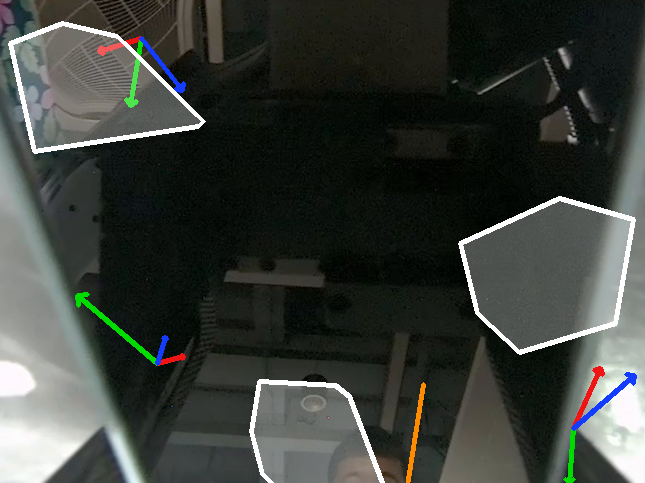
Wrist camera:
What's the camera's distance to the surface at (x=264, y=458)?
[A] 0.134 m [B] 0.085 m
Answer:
B
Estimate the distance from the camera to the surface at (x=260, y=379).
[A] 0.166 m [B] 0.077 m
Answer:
B
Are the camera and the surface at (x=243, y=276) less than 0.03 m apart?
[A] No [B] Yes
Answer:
A
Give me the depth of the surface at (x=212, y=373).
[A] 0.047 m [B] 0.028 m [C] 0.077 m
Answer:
C
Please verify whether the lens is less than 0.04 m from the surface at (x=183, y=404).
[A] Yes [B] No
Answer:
B
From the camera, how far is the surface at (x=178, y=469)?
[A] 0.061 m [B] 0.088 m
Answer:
B
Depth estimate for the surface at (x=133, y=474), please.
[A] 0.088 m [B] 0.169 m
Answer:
A
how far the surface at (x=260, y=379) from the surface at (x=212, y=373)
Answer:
0.007 m
